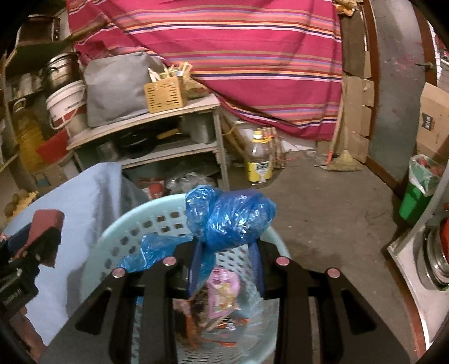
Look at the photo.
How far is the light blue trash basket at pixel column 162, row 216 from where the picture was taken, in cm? 25.4
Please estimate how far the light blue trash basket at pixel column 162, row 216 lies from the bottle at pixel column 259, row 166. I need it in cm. 76.8
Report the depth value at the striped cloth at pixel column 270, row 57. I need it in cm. 78.5
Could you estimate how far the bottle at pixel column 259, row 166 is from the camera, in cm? 95.0
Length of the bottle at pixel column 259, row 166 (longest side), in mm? 328
